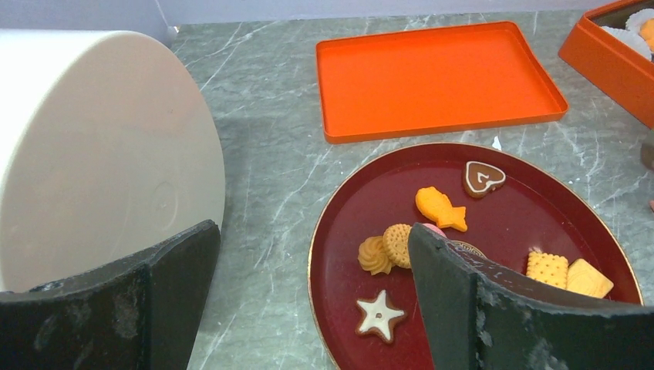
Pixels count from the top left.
State the position of the star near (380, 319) relative to the fingertips of the gripper as x, y, z values in inches, with the camera axes being x right, y down, z forward.
=> (2.2, 4.2, 6.3)
